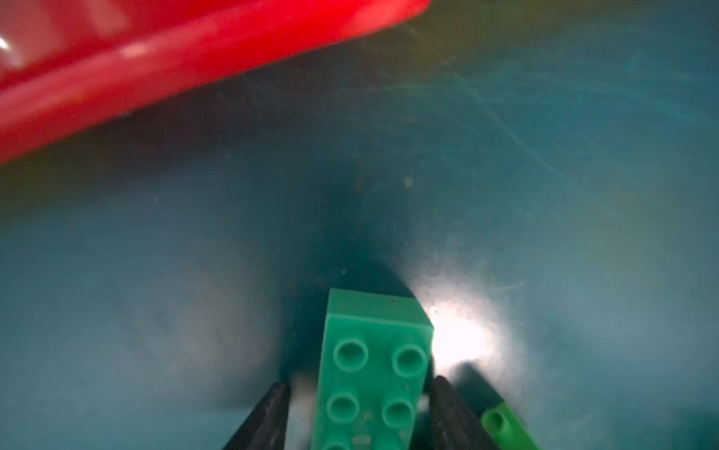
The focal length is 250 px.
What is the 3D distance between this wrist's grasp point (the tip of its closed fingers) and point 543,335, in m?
0.073

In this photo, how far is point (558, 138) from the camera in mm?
79

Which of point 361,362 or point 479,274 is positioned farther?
point 479,274

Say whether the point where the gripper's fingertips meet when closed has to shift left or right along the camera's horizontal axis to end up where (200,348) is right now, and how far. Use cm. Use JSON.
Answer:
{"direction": "left", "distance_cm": 5.6}

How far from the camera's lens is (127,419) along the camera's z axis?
0.320 feet

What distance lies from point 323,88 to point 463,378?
0.108 meters

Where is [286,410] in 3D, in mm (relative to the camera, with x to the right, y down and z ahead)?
(-25, 57, 88)

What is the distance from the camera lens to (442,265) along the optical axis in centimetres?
8.7

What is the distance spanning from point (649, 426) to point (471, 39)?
16.1 cm

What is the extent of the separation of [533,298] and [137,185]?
139 mm

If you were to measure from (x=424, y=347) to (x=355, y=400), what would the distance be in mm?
24

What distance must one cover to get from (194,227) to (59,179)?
0.137 feet

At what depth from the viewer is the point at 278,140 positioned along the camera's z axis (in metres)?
0.077

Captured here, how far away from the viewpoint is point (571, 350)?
0.097 m

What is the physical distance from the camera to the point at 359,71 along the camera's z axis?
0.073 m

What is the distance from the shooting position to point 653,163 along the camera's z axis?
0.082m

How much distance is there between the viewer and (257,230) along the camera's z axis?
83mm

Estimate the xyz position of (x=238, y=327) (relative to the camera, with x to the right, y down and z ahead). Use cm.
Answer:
(-4.2, 3.0, 9.0)

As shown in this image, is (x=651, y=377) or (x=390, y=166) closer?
(x=390, y=166)

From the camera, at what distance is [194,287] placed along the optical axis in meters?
0.087

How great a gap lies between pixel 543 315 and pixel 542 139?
0.191ft

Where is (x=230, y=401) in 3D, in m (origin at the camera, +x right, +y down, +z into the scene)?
(-0.049, 0.059, 0.097)

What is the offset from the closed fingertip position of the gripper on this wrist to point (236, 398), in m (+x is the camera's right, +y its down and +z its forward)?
(-0.046, 0.007, 0.003)

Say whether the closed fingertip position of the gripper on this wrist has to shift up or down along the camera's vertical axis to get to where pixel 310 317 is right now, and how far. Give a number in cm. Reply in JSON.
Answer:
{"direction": "up", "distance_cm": 2.4}
